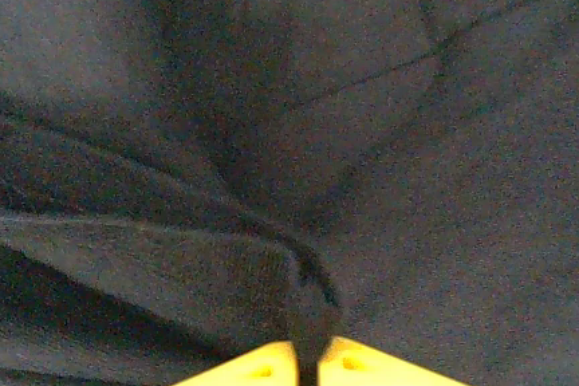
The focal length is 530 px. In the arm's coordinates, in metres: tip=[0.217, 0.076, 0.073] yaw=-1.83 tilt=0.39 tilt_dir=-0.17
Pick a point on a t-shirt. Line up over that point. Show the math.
T-shirt: pixel (408, 47)
Spot straight below the gripper: (313, 290)
Error right in the image ≈ 0.026 m
Error up in the image ≈ 0.064 m
Image right, in the arm's axes = (cos(yaw), sin(yaw)) = (cos(-1.83), sin(-1.83)) = (-0.256, -0.967)
Image up, in the arm's axes = (-sin(yaw), cos(yaw)) = (0.967, -0.256)
Move = error right · image right + error up · image up = 0.026 · (-0.256, -0.967) + 0.064 · (0.967, -0.256) = (0.055, -0.042) m
Target = tip + move = (0.217, 0.076) + (0.055, -0.042) = (0.272, 0.034) m
Distance to move = √(0.055² + (-0.042)²) = 0.069 m
Lined up before the move (within 0.02 m)? 0.069 ≥ 0.02, so no
